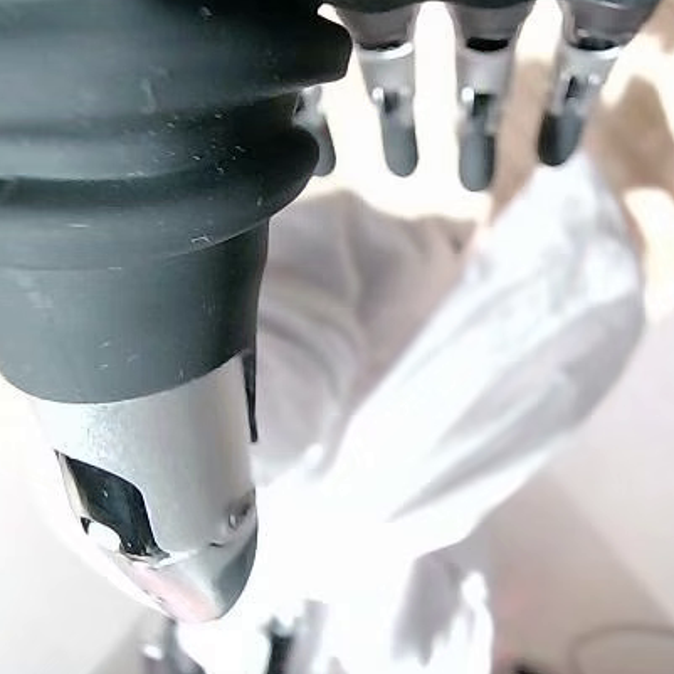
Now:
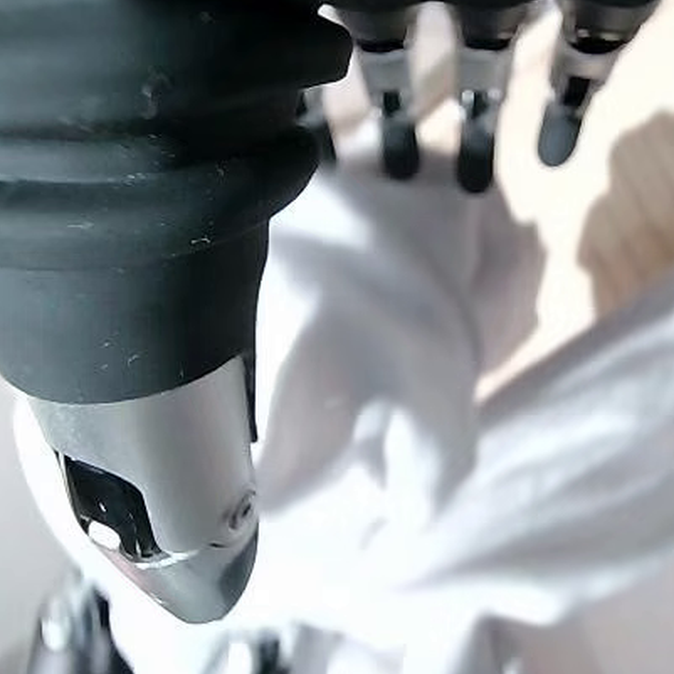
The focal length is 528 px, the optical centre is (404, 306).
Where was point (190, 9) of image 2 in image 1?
on the gripper
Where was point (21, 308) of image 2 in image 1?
on the gripper
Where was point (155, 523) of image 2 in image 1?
on the gripper
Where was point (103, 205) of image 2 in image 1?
on the gripper
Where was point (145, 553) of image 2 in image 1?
on the gripper
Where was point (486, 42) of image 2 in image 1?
on the gripper
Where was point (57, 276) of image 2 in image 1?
on the gripper
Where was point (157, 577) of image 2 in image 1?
on the gripper
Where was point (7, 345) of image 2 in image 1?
on the gripper
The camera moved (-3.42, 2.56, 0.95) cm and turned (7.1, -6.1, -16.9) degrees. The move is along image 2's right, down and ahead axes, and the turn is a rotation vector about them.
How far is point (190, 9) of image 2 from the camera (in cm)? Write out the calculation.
In image 1: it moves with the camera, so can't triangulate
Depth by eye ~ 4.6 cm
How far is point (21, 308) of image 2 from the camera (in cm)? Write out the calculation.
In image 1: it moves with the camera, so can't triangulate
Depth by eye ~ 6.0 cm
